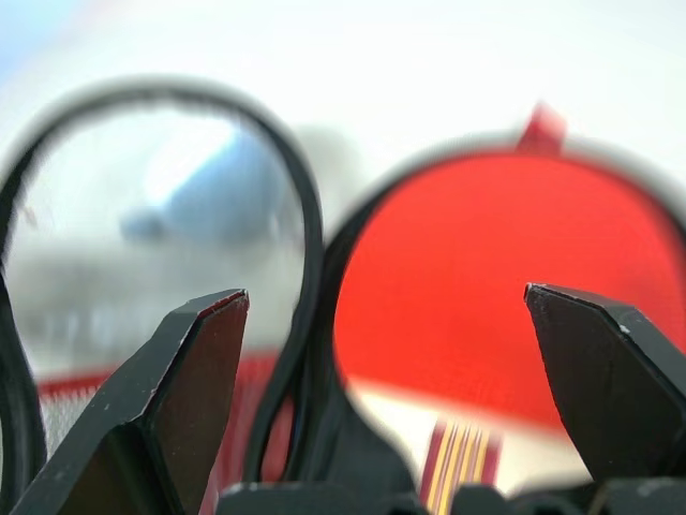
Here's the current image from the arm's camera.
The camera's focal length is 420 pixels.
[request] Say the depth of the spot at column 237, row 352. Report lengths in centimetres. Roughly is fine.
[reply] 10 cm
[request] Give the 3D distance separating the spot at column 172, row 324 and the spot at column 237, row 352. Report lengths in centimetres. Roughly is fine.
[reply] 3 cm
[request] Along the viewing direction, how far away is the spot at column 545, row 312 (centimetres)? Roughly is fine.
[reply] 10 cm
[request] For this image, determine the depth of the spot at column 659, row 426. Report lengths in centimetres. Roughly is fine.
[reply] 6 cm
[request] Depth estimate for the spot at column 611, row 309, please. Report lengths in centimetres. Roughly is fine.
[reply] 8 cm
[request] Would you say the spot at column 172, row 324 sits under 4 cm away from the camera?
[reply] no
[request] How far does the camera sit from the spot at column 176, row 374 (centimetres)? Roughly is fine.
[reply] 7 cm
